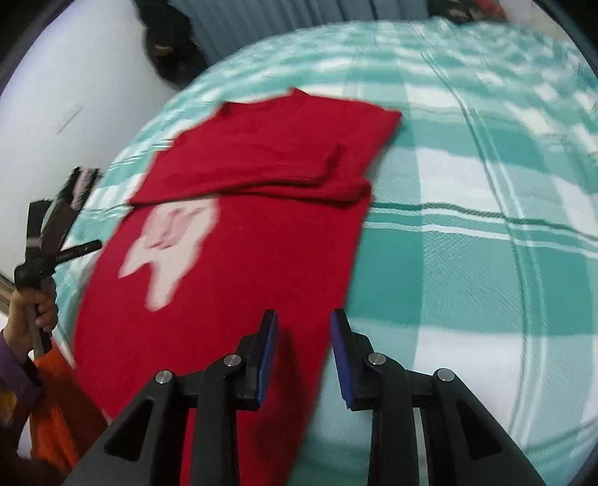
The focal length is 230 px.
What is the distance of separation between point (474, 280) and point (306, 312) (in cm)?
10.9

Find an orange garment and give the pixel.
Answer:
(56, 403)

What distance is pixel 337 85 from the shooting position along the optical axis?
0.926ft

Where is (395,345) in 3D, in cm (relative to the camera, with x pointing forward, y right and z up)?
(11.3, 5.1, -4.8)

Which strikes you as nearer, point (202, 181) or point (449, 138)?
point (449, 138)

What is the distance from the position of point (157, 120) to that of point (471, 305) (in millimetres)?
895

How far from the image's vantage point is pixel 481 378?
0.085 metres

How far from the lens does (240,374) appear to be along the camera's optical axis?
0.074 m

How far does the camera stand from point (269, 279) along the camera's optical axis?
148mm

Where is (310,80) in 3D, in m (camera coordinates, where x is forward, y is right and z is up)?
(0.315, 0.013, 0.307)

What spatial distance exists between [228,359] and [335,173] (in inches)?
6.31

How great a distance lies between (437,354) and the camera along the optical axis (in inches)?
4.02

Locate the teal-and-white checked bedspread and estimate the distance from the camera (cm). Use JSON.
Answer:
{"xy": [467, 261], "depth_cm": 12.2}

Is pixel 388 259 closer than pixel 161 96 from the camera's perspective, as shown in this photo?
Yes

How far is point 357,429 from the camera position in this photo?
0.094 m

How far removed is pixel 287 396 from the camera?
0.369 feet

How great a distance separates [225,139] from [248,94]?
172mm

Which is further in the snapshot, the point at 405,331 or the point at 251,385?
the point at 405,331

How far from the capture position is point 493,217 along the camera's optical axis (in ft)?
0.427

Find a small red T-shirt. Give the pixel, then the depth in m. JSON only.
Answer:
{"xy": [243, 239], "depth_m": 0.170}
